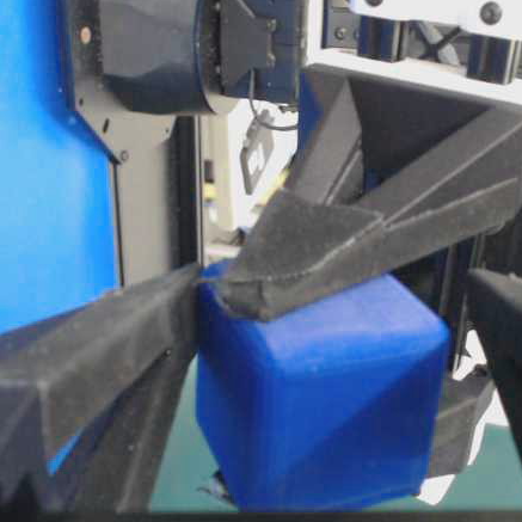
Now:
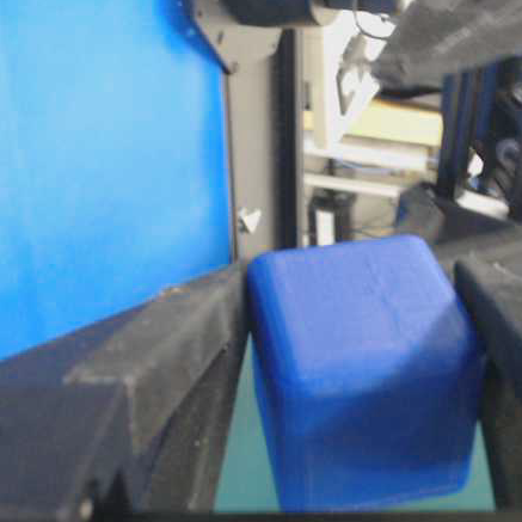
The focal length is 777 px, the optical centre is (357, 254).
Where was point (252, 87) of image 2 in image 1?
[145, 174]
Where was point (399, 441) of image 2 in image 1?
moved
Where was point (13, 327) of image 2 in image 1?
out of view
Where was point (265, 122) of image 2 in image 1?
[160, 209]
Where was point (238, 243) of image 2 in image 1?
hidden
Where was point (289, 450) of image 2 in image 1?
moved
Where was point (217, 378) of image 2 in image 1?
on the gripper
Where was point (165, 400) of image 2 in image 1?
on the gripper
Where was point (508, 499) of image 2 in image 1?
on the gripper
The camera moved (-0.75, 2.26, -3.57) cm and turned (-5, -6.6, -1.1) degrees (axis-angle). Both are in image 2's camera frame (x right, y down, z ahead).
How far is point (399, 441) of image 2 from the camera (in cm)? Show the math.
Same point in image 1: it moved, so can't triangulate
Estimated depth ~ 12.8 cm
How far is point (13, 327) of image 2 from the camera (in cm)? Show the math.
Same point in image 1: out of view, so can't triangulate
Estimated depth ~ 49.3 cm
